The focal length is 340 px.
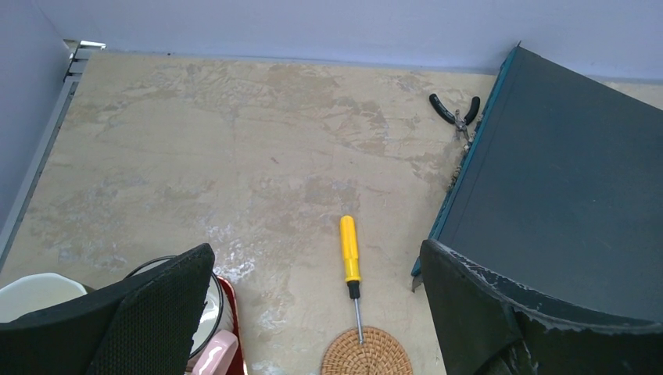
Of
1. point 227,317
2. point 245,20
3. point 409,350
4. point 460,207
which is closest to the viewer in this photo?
point 227,317

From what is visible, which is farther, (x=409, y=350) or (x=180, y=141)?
(x=180, y=141)

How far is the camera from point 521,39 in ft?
1.861

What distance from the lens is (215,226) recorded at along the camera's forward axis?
40.4 centimetres

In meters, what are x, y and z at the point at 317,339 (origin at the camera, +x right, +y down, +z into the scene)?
(-0.020, 0.160, 0.359)

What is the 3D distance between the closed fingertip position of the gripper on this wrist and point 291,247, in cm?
26.3

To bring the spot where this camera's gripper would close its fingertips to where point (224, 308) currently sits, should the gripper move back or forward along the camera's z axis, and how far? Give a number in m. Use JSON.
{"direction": "forward", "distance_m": 0.133}

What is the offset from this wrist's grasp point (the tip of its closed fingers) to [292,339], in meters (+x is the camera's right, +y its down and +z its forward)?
(-0.040, 0.133, 0.208)

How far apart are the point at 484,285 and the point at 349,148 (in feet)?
1.310

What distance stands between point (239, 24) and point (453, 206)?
415 mm

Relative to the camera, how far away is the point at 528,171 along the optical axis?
445mm

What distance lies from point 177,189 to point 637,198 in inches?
23.77

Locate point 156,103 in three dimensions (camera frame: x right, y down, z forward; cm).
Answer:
(-25.8, -12.5, 47.8)

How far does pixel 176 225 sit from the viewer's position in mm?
399

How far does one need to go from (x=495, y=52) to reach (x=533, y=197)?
30.1 cm

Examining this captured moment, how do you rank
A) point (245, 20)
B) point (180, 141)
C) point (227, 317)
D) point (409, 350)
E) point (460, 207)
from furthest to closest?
point (245, 20), point (180, 141), point (460, 207), point (409, 350), point (227, 317)

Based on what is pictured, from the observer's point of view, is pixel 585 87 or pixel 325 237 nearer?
pixel 325 237

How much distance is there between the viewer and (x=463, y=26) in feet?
1.770

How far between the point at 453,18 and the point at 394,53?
0.345 ft

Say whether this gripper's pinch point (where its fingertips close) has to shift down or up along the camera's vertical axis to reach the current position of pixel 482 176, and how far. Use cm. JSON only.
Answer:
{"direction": "up", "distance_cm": 4.4}

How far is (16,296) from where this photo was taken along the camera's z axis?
0.250 meters

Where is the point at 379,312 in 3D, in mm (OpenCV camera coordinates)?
(49, 138, 380)

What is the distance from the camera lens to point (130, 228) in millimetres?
391

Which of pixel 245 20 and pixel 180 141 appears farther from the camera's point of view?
pixel 245 20

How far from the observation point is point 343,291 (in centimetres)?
38.6

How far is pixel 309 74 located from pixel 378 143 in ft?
0.538

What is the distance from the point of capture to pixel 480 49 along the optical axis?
580 mm
